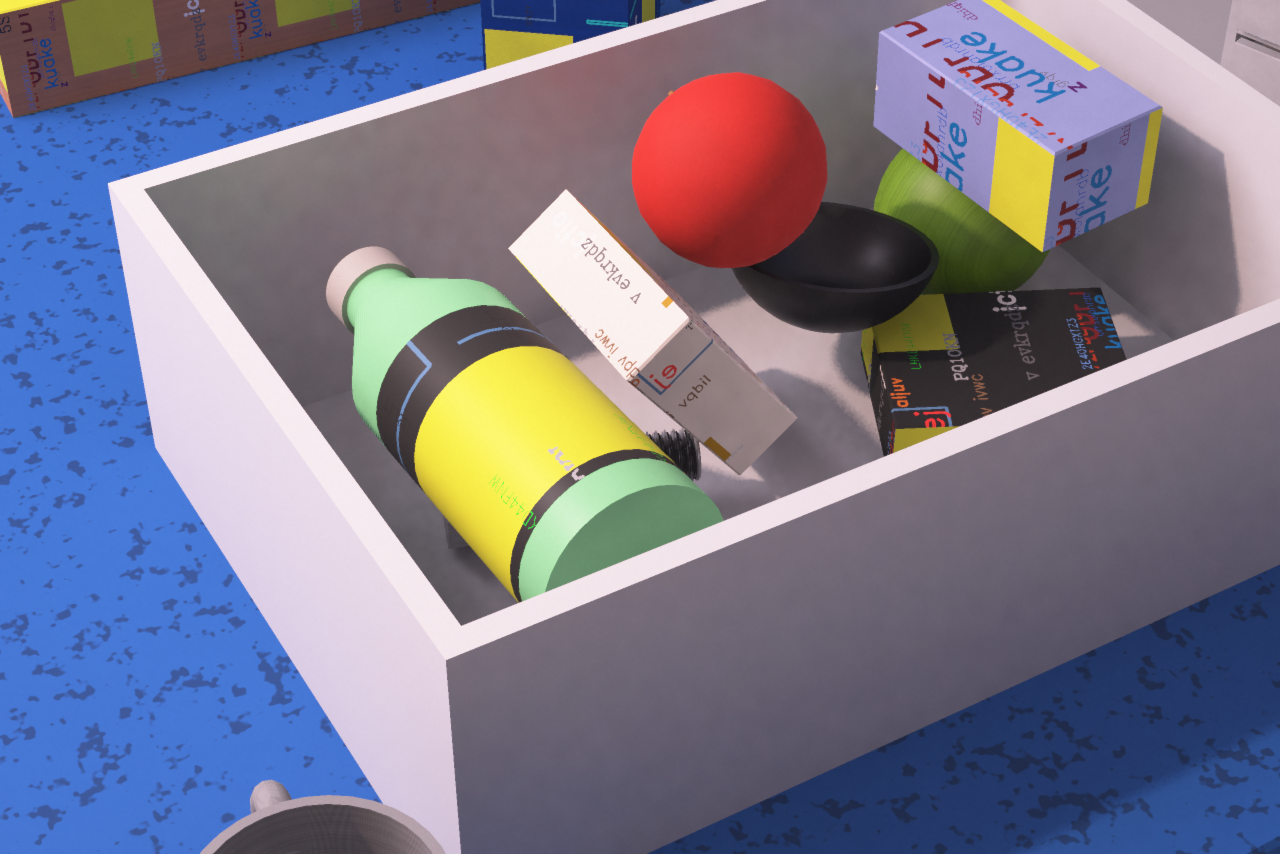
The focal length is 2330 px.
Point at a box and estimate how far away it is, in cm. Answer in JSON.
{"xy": [1016, 119], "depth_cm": 83.2}
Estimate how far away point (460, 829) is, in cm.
67.4
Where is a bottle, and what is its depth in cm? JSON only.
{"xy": [505, 428], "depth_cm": 70.7}
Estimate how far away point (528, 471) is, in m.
0.69
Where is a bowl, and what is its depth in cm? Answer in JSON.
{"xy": [845, 263], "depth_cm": 90.3}
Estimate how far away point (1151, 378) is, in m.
0.72
